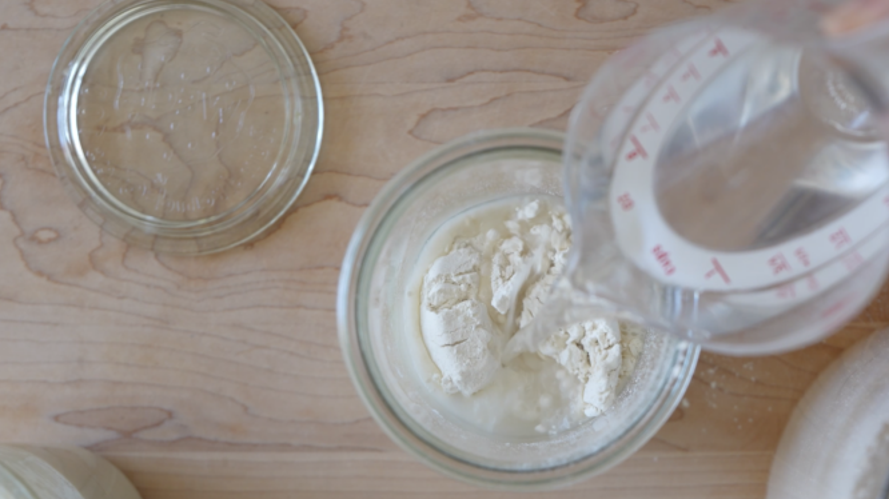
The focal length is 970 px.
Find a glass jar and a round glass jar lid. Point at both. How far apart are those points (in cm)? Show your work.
Glass jar: at (394, 323), depth: about 30.3 cm
Round glass jar lid: at (184, 115), depth: about 33.2 cm
Offset in the image plane: about 10.5 cm
Depth offset = 33.2 - 30.3 = 2.9 cm
Total distance = sqrt(offset in the image plane^2 + depth offset^2) = sqrt(10.5^2 + 2.9^2) = 10.9 cm
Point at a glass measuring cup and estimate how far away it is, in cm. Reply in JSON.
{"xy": [761, 163], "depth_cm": 26.8}
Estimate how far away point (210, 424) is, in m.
0.317
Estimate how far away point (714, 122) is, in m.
0.266
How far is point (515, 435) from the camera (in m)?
0.301
